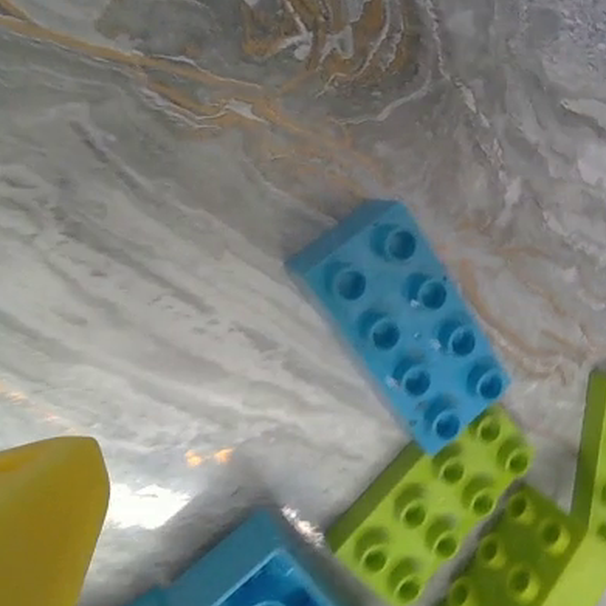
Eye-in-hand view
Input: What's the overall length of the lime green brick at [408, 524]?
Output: 63 millimeters
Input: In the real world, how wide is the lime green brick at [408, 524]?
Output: 33 millimeters
